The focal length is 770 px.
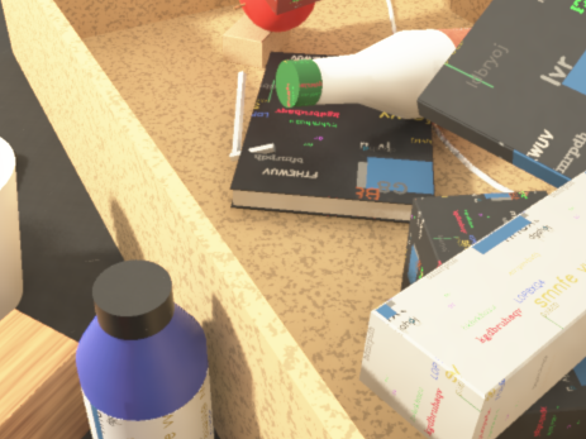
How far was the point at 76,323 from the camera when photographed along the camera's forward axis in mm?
428

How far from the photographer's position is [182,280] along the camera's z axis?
1.140ft

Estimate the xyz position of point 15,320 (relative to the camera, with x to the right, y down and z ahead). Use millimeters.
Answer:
(-129, 47, 356)

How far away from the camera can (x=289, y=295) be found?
1.458ft

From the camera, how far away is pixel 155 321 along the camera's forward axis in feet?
0.939

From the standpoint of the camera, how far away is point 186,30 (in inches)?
27.58

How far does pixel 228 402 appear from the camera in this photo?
0.339 m

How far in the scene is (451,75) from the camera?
1.429 feet

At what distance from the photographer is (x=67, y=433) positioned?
0.360 m

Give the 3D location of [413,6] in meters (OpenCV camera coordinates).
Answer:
(0.116, -0.206, 0.744)

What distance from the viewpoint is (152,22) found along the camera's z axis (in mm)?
712
